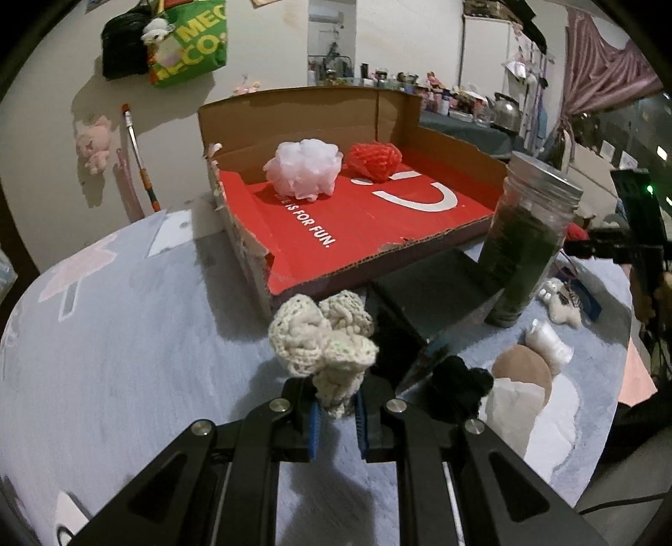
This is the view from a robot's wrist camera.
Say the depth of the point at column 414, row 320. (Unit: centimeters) 10.3 cm
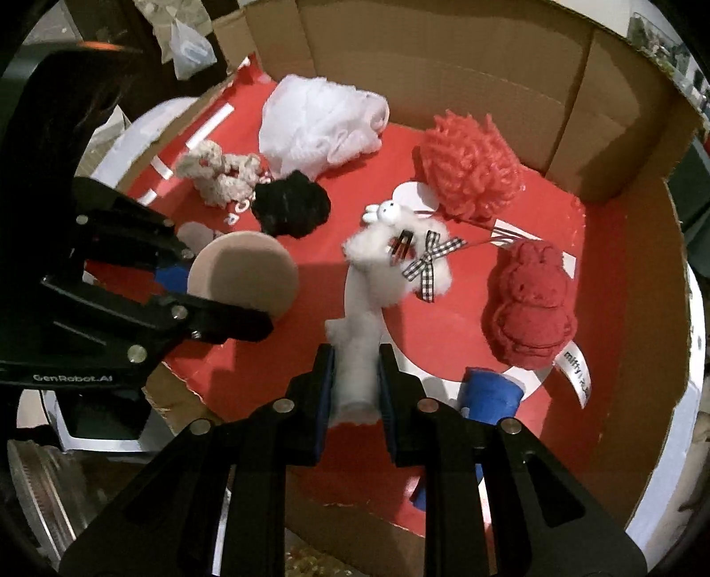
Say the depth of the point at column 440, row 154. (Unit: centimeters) 13.8 cm
